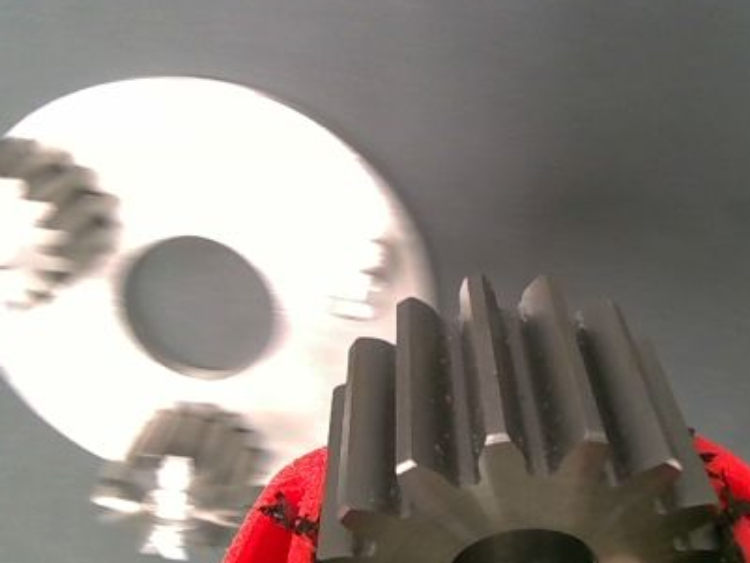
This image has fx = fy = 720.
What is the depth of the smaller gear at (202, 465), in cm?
20.8
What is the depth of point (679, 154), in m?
0.200
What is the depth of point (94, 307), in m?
0.210
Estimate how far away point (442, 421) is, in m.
0.074
